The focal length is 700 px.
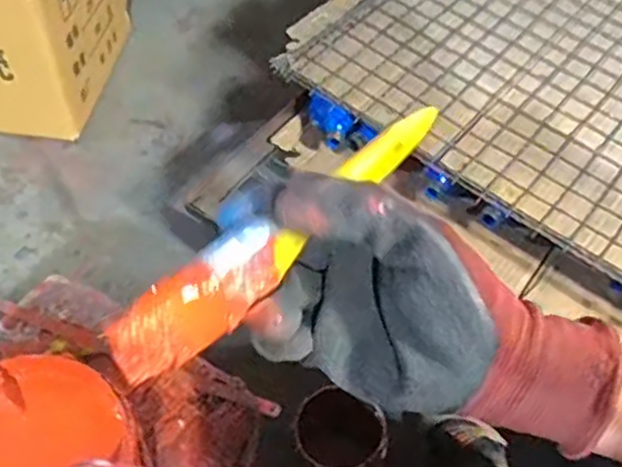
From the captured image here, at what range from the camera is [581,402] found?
282mm

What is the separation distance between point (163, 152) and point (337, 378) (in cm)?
80.5

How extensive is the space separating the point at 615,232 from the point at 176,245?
54.2cm

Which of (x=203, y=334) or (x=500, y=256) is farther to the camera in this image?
(x=500, y=256)

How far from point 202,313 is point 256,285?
0.093 feet

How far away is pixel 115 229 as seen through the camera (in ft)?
3.159

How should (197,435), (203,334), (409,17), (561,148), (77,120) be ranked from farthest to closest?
(77,120), (409,17), (561,148), (197,435), (203,334)

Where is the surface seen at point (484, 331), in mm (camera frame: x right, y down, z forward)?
(68, 38, 275)

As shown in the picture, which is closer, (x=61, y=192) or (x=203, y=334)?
(x=203, y=334)

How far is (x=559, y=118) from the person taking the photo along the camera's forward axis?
841 millimetres

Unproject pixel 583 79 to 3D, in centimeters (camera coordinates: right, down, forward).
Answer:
(33.8, -19.0, 86.7)

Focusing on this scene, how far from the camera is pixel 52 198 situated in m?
1.006

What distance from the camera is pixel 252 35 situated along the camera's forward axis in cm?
112.3

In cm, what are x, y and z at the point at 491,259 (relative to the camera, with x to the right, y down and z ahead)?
(21.6, 3.1, 83.9)

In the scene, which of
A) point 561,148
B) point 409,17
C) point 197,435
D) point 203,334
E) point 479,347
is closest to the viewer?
point 203,334

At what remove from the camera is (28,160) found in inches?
41.23

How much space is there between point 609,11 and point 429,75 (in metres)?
0.264

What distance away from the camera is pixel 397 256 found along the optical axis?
0.876 feet

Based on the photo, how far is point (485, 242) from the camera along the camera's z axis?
2.763 feet

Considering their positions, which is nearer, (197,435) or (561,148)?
(197,435)

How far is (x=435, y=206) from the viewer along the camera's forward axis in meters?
0.868

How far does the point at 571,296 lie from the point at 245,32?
649 mm

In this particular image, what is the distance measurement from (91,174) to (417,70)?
1.632 ft
